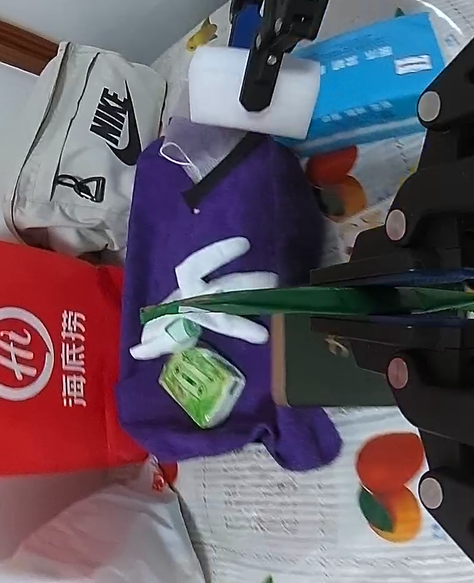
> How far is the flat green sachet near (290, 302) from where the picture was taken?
10.3 centimetres.
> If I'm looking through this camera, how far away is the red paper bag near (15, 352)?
30.7 centimetres.
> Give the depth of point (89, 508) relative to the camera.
29.8 centimetres.
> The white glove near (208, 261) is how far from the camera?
34.6 centimetres.
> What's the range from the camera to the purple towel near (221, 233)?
37.9 centimetres.
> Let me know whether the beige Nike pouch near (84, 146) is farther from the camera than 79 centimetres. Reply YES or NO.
NO.
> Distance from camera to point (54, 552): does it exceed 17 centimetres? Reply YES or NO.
YES.
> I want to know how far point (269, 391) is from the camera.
30.7 centimetres.
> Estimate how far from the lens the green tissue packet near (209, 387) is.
31.7 centimetres.
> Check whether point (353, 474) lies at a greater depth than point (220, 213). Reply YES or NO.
NO.
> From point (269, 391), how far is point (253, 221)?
15.4 centimetres.
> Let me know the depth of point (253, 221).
35.5 centimetres.
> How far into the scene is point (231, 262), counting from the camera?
35.8 centimetres.
